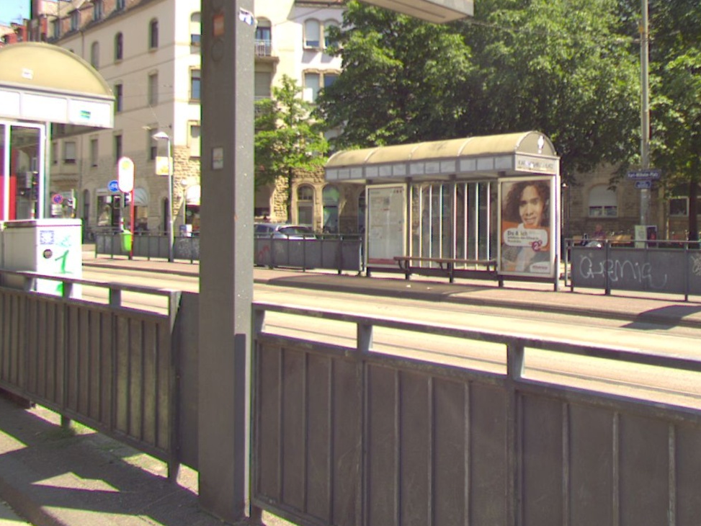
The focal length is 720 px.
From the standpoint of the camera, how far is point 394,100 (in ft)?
98.7

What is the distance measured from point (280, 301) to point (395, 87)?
67.7 ft

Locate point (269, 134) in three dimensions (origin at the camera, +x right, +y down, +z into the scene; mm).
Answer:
(-4662, -7296, 42295)

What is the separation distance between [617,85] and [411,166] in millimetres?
12144

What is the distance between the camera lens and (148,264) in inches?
979

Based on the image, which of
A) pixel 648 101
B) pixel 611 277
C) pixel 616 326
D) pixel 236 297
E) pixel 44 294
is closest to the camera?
pixel 44 294

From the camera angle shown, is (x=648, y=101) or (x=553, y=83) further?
(x=553, y=83)

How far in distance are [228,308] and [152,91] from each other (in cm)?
3791

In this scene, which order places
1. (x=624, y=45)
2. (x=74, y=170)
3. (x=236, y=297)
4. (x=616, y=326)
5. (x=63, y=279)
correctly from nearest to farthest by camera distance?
(x=63, y=279) → (x=616, y=326) → (x=236, y=297) → (x=624, y=45) → (x=74, y=170)

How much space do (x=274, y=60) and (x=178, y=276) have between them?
28283mm

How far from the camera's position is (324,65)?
150 feet

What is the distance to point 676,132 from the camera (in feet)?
75.9

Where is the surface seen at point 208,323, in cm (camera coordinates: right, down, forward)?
(-204, 84, 1092)

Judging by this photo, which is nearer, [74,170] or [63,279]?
[63,279]

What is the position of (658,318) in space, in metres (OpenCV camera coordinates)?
(4.29, 0.76, 9.69)

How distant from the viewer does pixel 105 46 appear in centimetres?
5179

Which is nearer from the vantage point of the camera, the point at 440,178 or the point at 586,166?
the point at 440,178

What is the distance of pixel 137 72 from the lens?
159ft

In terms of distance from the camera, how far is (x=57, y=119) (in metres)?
7.14

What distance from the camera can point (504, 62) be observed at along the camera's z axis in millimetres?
24133

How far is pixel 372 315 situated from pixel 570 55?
15.0 m

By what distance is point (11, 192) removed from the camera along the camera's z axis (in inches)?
281

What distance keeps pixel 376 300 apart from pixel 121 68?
42.0 m
